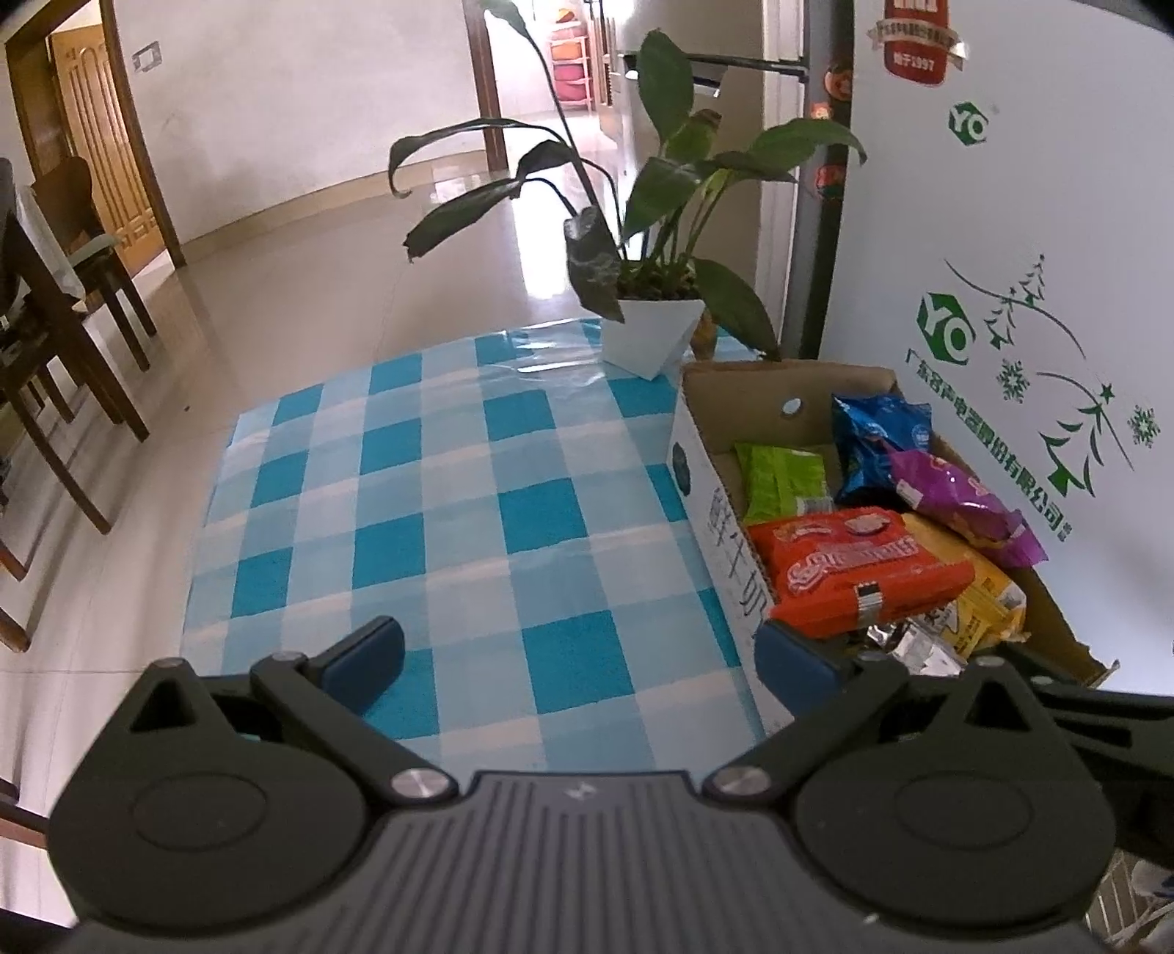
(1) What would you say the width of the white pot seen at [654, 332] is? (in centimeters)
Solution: About 7.7 centimeters.
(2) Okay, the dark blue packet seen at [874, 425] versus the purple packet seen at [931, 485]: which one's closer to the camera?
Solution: the purple packet
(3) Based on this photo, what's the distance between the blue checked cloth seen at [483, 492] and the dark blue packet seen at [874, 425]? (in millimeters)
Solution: Approximately 283 millimeters.
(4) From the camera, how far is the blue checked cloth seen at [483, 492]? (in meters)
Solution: About 0.397 meters.
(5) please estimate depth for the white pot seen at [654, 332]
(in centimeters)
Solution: Estimated at 44.1 centimeters.
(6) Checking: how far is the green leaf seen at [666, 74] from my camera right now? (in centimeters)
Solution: It's roughly 35.9 centimeters from the lens.
